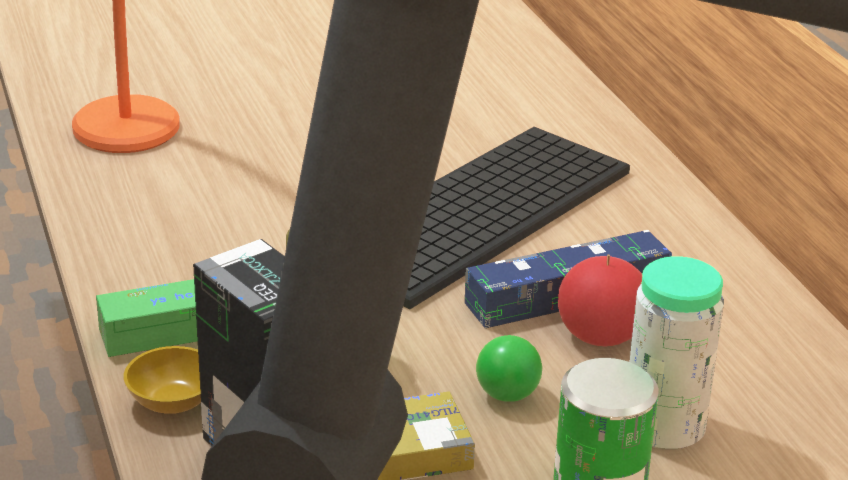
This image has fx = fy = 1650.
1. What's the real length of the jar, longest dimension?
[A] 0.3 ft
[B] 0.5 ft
[B]
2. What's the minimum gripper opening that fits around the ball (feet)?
0.2 ft
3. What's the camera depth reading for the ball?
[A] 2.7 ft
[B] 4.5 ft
[B]
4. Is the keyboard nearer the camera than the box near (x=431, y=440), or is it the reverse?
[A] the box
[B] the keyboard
[A]
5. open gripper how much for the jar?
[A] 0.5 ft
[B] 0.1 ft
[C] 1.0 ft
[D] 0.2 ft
[D]
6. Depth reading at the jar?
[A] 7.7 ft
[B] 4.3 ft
[B]
